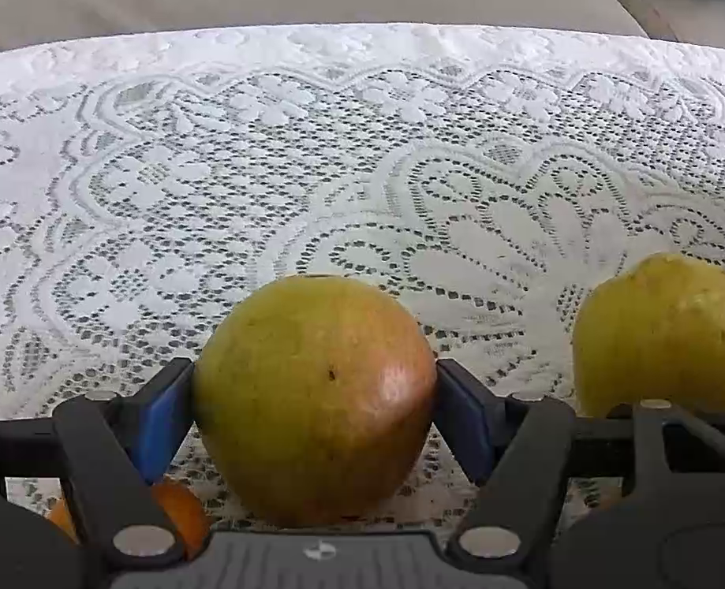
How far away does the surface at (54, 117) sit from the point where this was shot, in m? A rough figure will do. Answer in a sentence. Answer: From the viewpoint of this photo, the surface at (54, 117) is 0.29 m away.
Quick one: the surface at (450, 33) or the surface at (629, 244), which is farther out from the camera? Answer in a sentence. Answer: Of the surface at (629, 244) and the surface at (450, 33), the more distant from the viewpoint is the surface at (450, 33).
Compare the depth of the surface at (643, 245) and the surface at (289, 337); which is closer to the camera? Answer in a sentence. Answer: In this photo, of the surface at (643, 245) and the surface at (289, 337), the one closer to the camera is the surface at (289, 337).
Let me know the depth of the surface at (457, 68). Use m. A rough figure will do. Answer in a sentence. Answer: The z-distance from the camera to the surface at (457, 68) is 0.35 m.
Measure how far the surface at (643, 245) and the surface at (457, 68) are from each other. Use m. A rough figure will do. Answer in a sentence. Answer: The surface at (457, 68) lies at a distance from the surface at (643, 245) of about 0.18 m.
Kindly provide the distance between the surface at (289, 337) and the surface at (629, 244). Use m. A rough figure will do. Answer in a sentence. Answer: The vector from the surface at (289, 337) to the surface at (629, 244) has a length of 0.19 m.
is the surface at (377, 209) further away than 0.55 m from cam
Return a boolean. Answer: False
